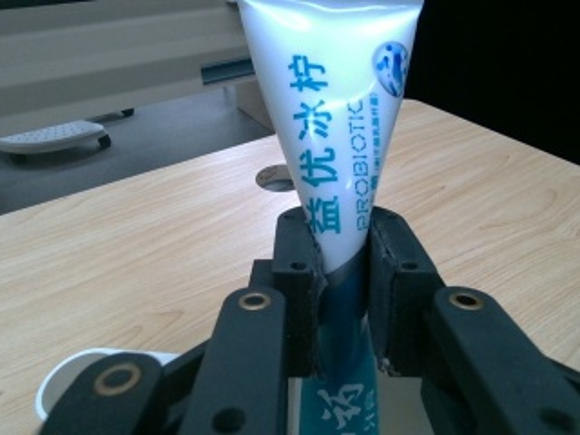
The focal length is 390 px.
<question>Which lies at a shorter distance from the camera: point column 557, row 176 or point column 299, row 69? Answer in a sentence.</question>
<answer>When point column 557, row 176 and point column 299, row 69 are compared by distance to the camera, the closer is point column 299, row 69.</answer>
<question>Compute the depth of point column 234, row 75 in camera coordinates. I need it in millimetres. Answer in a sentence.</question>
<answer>The camera sees point column 234, row 75 at a depth of 1379 millimeters.</answer>
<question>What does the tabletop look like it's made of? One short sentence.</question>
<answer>It looks like light wood or a wood-grain laminate.</answer>
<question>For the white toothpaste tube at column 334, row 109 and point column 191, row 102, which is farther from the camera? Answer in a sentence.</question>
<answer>Seen from the camera, of the white toothpaste tube at column 334, row 109 and point column 191, row 102 the further one is point column 191, row 102.</answer>
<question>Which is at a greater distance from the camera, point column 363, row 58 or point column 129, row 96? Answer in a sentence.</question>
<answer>Between point column 363, row 58 and point column 129, row 96, the object deeper in the scene is point column 129, row 96.</answer>
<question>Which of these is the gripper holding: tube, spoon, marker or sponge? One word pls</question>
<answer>Tube</answer>
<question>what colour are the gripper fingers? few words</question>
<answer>Black or dark grey</answer>
